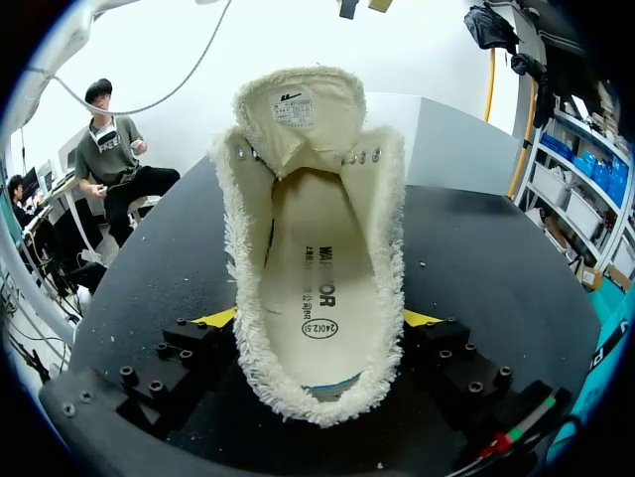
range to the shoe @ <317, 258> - 133 millimetres
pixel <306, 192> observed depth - 169 millimetres
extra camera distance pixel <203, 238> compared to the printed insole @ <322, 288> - 62 millimetres
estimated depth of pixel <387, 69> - 1022 millimetres
